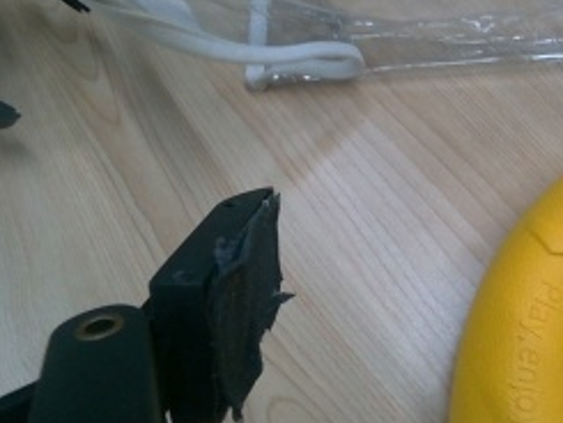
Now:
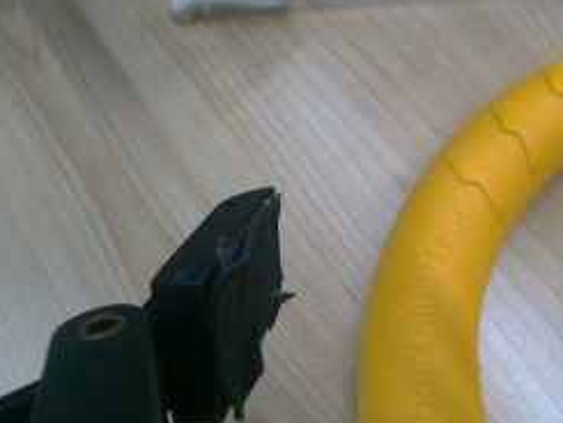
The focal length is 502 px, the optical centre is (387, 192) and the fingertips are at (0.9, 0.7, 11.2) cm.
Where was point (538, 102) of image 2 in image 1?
out of view
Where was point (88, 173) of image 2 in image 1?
[165, 236]
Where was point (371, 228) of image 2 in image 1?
[446, 297]
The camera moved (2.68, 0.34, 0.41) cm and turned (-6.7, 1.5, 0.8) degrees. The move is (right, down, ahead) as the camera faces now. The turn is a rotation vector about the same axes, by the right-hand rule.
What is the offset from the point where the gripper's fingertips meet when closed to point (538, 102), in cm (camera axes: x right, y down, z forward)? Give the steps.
Same point in image 1: out of view, so can't triangulate
Depth: about 18.8 cm
Right of the camera = (x - centre x) * depth / focal length = (538 - 387) * 18.8 / 502 = 5.7 cm
Down from the camera = (y - centre y) * depth / focal length = (102 - 192) * 18.8 / 502 = -3.4 cm
Offset = (right, down, depth) - fingertips = (5.7, -3.4, 18.8) - (0.9, 0.7, 11.2) = (4.8, -4.1, 7.6) cm
Is that point where the fingertips would close? no
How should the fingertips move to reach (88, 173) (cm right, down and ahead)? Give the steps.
Same point in image 1: (165, 236)
Lens distortion: small
Corrected for the turn = (165, 236) rotated by (6.7, -1.5, -0.8) degrees = (150, 181)
Parallax in x = 150 - 88 = 62 px
Pixels from centre = 150 - 387 = -237 px
Depth = (focal length * move right - pixels from centre * move ahead) / parallax = (502 * 2.68 - (-237) * 0.41) / 62 = (1345.36 - (-97.17)) / 62 = 1442.53 / 62 = 23.3 cm
Right of the camera: about -14.0 cm
Down from the camera: about -0.9 cm
Offset = (right, down, depth) - fingertips = (-14.0, -0.9, 23.3) - (0.9, 0.7, 11.2) = (-14.9, -1.6, 12.1) cm
Is that point where the fingertips would close? no
